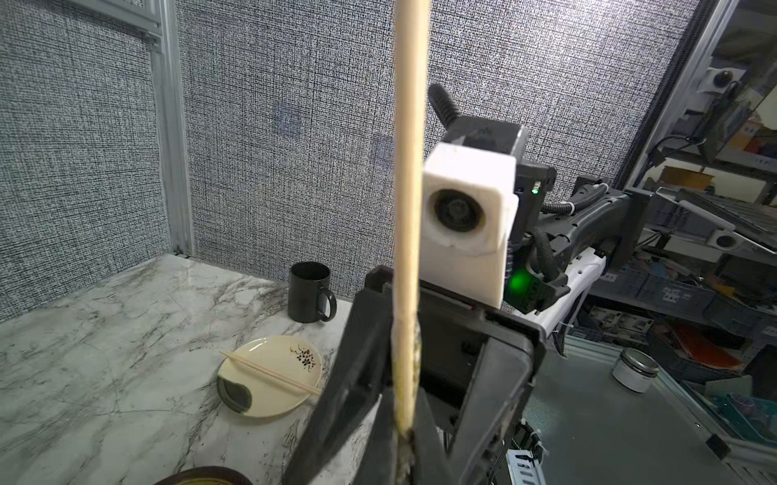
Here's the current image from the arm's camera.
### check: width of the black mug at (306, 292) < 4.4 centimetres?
No.

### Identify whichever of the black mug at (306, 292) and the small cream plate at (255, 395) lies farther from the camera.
black mug

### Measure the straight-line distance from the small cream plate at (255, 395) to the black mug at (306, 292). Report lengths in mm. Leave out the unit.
182

